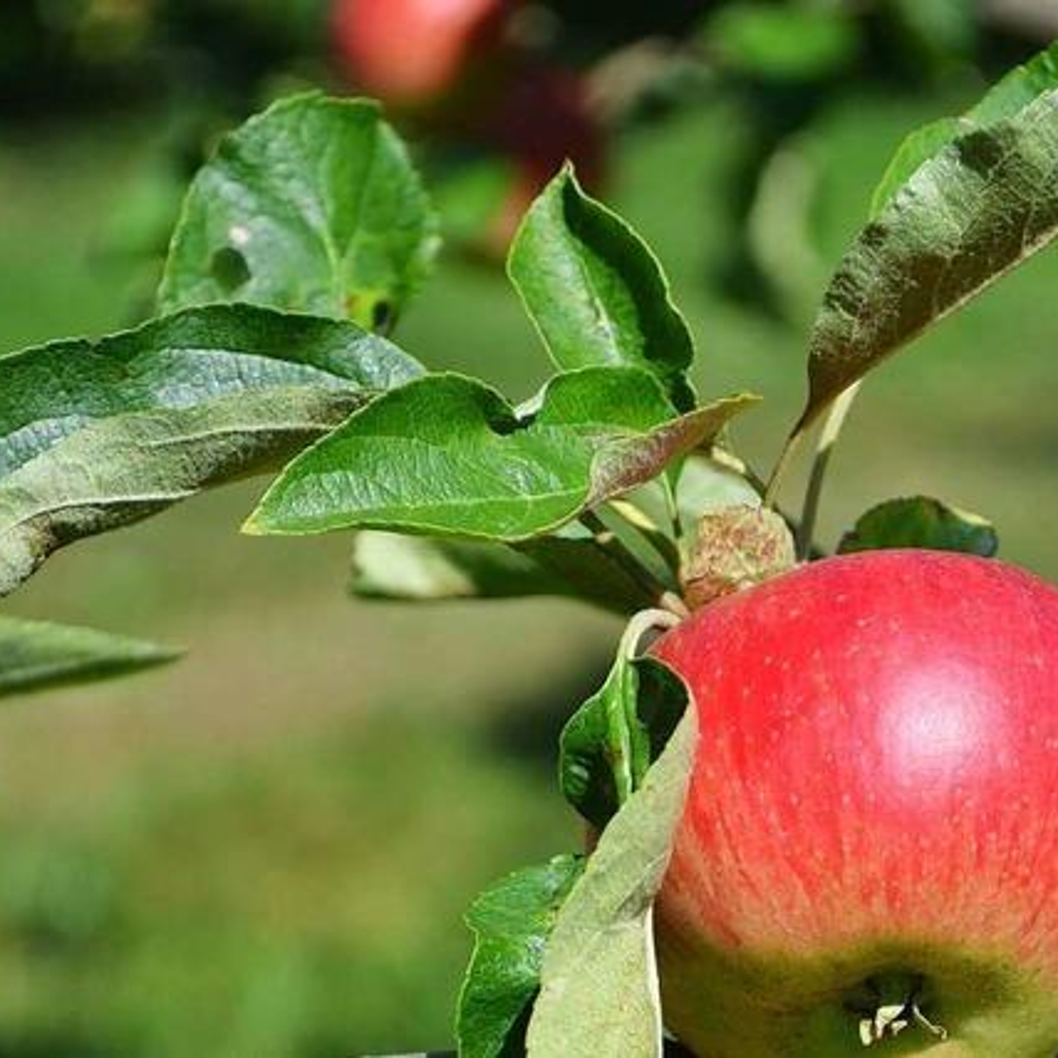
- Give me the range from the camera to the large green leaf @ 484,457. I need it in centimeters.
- 59.2 cm
